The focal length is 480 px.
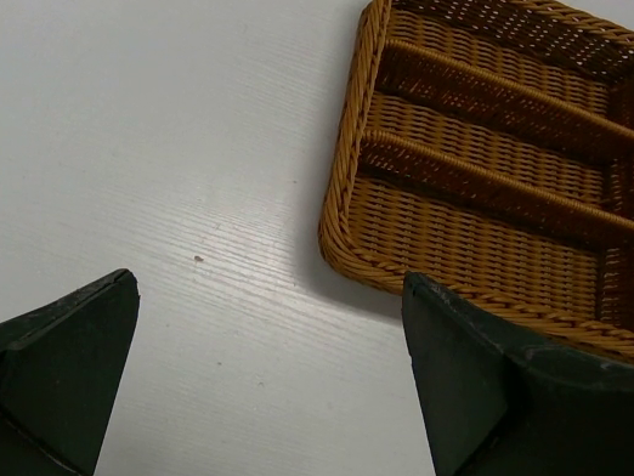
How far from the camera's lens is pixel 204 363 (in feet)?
1.13

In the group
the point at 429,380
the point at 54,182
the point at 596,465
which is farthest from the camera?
the point at 54,182

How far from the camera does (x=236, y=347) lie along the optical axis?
0.35 meters

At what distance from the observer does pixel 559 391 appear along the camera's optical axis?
66 millimetres

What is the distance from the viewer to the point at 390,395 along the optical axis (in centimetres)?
37.4

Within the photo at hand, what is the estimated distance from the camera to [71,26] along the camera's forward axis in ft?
1.24

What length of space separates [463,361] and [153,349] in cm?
28.4

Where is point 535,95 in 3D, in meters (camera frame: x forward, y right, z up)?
(0.406, 0.182, 0.119)

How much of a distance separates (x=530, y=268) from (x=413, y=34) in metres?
0.24

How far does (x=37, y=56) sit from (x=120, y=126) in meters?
0.09

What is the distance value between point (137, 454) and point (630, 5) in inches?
26.36

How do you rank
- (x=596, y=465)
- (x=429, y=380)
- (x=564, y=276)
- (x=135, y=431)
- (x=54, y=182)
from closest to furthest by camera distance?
1. (x=596, y=465)
2. (x=429, y=380)
3. (x=135, y=431)
4. (x=54, y=182)
5. (x=564, y=276)

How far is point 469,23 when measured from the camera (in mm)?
461

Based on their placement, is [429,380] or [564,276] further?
[564,276]

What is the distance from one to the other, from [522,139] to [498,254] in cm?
11.9

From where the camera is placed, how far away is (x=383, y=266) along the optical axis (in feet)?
1.08

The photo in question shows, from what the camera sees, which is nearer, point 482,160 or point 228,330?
point 228,330

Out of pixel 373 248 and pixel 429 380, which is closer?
pixel 429 380

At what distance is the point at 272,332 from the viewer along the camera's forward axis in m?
0.36

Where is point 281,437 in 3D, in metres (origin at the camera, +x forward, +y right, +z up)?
(0.346, -0.026, -0.144)

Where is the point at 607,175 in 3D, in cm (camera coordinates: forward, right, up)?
(46.4, 27.4, 5.9)

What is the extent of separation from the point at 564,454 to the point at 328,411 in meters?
0.31

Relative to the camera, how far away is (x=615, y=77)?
481 millimetres
